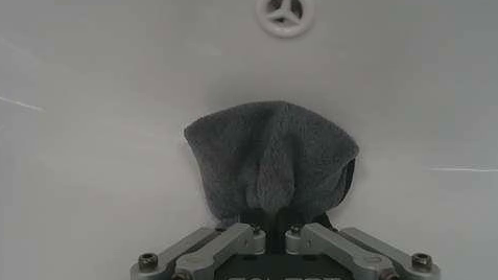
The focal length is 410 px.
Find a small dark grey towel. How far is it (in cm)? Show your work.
Location: (292, 166)
Opposite edges: (270, 101), (273, 213)
Size in the image = √((273 − 270)² + (213 − 101)²) = 112 px
Real size ≈ 5.3 cm
Depth = focal length × real size ÷ size in the image = 410 × 5.3 ÷ 112 = 19.4 cm
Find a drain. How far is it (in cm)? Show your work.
Location: (286, 12)
Opposite edges: (256, 10), (313, 10)
Size in the image = 313 − 256 = 57 px
Real size ≈ 2.8 cm
Depth = focal length × real size ÷ size in the image = 410 × 2.8 ÷ 57 = 20.1 cm
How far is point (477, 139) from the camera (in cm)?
22.2
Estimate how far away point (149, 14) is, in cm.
21.5
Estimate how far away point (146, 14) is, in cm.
21.5
